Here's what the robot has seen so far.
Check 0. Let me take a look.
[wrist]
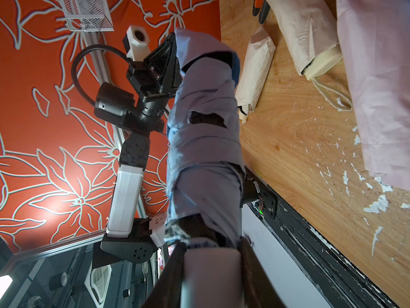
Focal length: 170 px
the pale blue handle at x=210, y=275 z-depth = 7.2 cm
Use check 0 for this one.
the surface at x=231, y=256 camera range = 7.6 cm
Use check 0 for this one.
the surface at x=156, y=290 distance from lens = 6.5 cm
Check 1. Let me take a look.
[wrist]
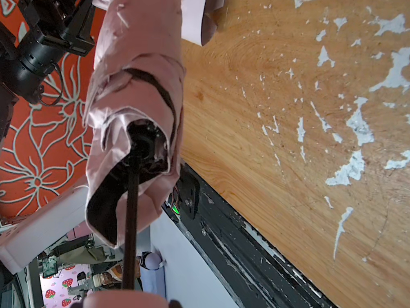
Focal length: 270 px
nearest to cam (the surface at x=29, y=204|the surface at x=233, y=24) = the surface at x=233, y=24
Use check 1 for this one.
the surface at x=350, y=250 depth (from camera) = 26.3 cm
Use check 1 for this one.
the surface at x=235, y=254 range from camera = 40.9 cm
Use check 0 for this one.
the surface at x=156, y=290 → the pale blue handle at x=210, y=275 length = 2.1 cm
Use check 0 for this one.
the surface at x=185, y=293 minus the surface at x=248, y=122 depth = -46.2 cm
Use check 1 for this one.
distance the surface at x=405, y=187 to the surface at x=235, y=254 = 23.2 cm
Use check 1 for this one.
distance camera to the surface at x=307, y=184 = 28.5 cm
